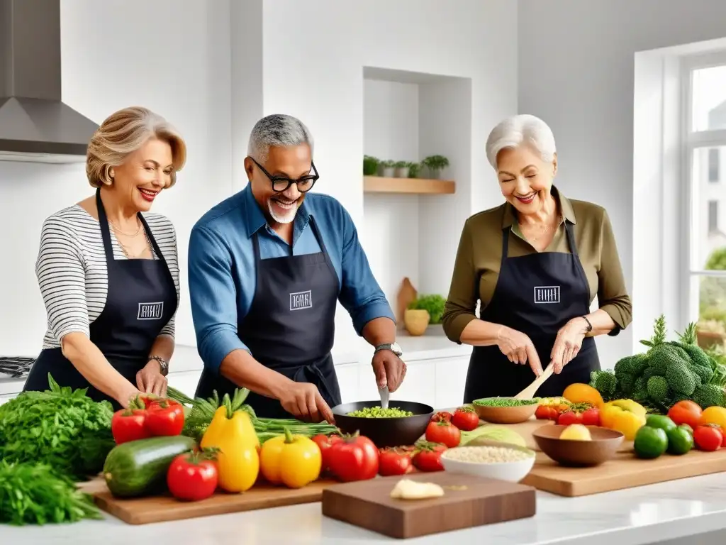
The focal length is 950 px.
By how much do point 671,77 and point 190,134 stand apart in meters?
2.43

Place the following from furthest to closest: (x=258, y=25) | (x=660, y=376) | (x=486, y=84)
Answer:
(x=486, y=84), (x=258, y=25), (x=660, y=376)

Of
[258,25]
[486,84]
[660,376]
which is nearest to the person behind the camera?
[660,376]

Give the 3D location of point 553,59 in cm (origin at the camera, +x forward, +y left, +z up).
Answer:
(529, -106, 118)

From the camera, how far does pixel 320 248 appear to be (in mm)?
2756

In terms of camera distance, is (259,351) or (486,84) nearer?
(259,351)

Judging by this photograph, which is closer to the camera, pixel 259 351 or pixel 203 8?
pixel 259 351

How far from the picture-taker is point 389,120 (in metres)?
5.54

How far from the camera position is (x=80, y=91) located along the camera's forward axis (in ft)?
14.2

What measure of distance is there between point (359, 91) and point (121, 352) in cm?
264

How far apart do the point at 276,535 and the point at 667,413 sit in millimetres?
1343

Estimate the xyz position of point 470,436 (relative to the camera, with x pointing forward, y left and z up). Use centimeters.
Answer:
(219, -25, -37)

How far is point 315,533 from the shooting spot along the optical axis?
1601 millimetres

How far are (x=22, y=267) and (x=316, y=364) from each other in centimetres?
202

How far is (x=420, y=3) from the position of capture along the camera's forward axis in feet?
17.0

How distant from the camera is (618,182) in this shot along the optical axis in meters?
4.91

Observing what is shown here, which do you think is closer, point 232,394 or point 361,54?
point 232,394

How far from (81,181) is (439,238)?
2124 mm

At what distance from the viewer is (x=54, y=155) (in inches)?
149

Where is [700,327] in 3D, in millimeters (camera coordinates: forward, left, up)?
(4855, -1716, -280)

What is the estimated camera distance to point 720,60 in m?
4.66

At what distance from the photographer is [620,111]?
489 cm

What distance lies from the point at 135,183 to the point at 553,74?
3.31 metres
